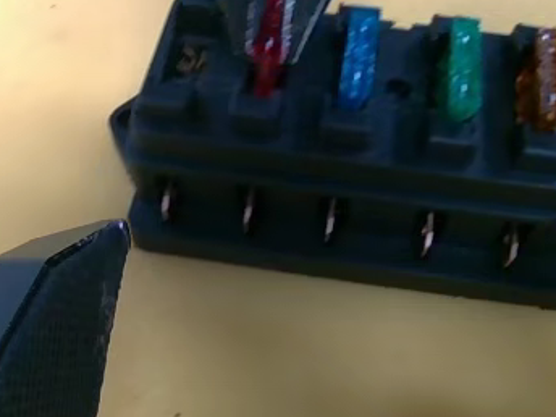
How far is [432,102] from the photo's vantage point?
0.376 feet

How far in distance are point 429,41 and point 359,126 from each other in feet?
0.091

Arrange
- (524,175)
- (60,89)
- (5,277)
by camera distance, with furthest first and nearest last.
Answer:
(60,89) → (524,175) → (5,277)

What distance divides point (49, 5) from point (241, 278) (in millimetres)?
96

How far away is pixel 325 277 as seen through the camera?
12.6 centimetres

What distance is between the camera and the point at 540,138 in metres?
0.108

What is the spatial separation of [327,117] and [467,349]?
5.2cm

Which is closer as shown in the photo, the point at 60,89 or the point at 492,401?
the point at 492,401

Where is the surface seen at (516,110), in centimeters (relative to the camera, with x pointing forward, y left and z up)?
(11.6, -4.4, 1.8)

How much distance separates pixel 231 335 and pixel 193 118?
0.042 m

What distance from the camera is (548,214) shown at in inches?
4.38

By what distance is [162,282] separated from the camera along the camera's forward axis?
0.418ft

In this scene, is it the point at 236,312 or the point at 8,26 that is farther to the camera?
the point at 8,26

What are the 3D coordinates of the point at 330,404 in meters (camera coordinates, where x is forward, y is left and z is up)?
(0.115, -0.010, -0.035)

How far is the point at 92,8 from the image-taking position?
16.7 cm

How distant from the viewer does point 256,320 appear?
0.124 metres

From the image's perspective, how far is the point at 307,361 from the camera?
0.119 metres

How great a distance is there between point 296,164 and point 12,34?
9.6cm

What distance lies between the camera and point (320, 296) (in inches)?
4.98

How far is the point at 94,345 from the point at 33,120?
0.253ft

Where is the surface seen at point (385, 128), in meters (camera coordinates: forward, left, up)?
(0.112, -0.019, 0.014)

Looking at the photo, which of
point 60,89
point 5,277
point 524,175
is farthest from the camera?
point 60,89
